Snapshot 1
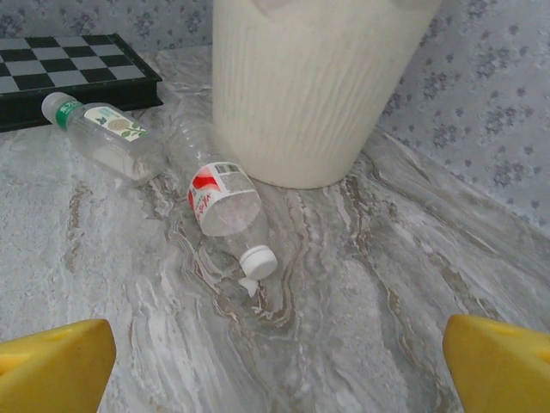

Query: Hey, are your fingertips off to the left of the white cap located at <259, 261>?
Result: No
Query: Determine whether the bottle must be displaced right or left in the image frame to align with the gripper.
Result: Right
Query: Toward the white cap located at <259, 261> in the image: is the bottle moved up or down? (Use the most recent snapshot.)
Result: Down
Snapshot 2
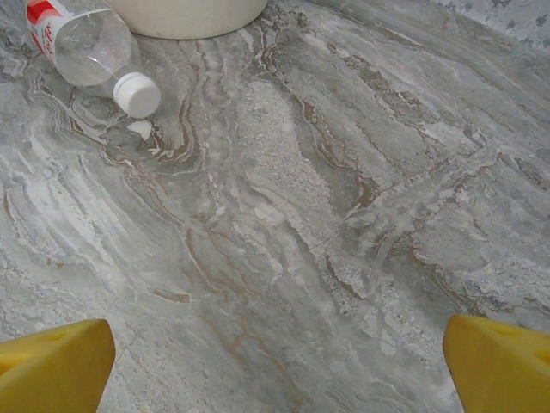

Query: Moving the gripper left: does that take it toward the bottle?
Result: Yes
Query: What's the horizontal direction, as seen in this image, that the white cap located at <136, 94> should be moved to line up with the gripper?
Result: Right
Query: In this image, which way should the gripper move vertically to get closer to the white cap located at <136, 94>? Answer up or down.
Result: Up
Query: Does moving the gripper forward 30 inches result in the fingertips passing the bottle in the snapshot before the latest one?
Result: Yes
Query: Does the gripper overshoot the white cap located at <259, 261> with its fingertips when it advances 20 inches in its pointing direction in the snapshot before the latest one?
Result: Yes
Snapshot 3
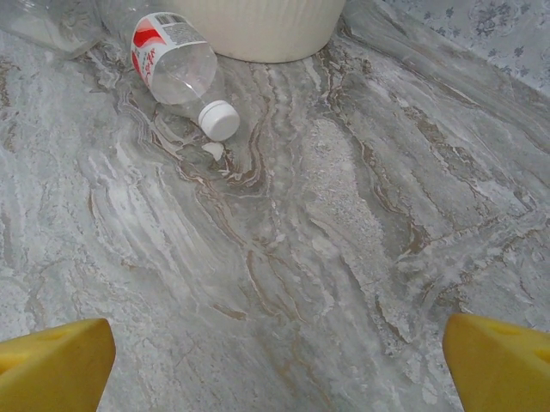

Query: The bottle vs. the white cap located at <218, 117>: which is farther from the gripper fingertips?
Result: The bottle
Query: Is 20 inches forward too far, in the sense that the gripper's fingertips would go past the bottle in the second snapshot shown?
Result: Yes
